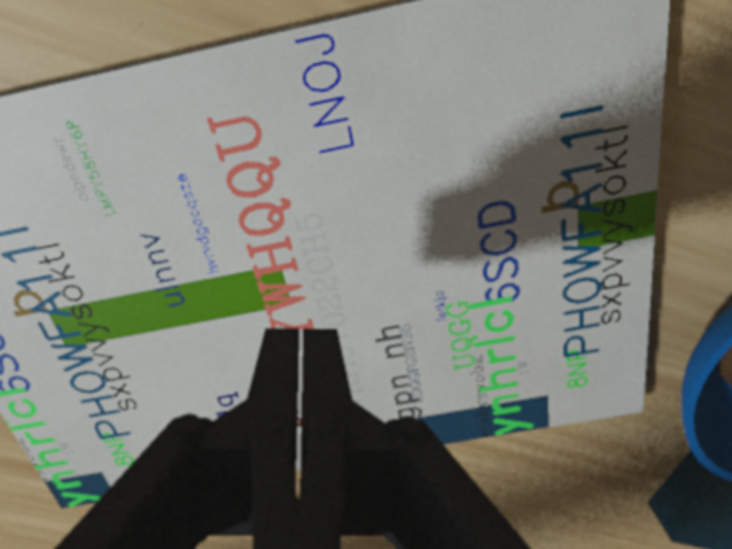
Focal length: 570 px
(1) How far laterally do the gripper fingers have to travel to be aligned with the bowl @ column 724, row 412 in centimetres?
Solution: 16.4 centimeters right.
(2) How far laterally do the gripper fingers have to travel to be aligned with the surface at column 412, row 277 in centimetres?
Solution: 3.7 centimeters right.
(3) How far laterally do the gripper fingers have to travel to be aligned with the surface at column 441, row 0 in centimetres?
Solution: 3.8 centimeters right.
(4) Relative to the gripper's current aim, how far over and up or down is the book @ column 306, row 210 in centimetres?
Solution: 0.2 centimeters right; 2.3 centimeters up.
